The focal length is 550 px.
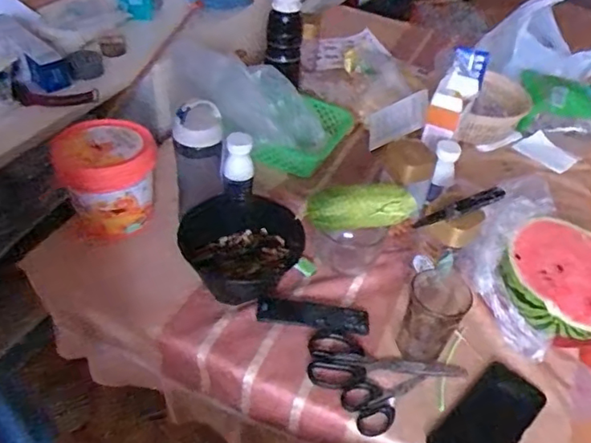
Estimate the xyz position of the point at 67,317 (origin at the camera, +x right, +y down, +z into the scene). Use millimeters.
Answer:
(-324, 136, 774)

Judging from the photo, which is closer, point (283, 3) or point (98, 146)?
point (98, 146)

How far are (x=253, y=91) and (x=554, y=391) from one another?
2.153 ft

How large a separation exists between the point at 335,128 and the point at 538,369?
20.31 inches

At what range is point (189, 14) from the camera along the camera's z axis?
1130 mm

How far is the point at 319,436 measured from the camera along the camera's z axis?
2.145ft

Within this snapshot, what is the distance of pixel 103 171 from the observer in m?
0.71

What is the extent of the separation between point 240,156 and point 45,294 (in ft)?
1.13

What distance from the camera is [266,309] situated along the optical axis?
714 mm

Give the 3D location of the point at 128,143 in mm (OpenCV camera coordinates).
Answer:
(-232, -109, 756)

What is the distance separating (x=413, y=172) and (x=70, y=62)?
0.59m

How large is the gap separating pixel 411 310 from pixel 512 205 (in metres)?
0.21

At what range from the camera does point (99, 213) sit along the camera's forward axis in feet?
2.50

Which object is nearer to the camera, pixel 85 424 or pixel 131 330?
pixel 131 330

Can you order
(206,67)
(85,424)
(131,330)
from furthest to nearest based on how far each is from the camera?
(85,424), (206,67), (131,330)

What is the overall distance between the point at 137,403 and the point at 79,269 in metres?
0.40

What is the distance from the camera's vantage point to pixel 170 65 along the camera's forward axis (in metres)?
0.96

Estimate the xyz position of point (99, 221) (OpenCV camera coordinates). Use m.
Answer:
(-0.277, -0.001, 0.770)

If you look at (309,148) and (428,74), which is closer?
(309,148)

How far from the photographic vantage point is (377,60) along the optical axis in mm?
1188

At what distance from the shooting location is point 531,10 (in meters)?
1.16

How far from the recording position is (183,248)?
75.9cm

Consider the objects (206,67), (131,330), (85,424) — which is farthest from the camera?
(85,424)
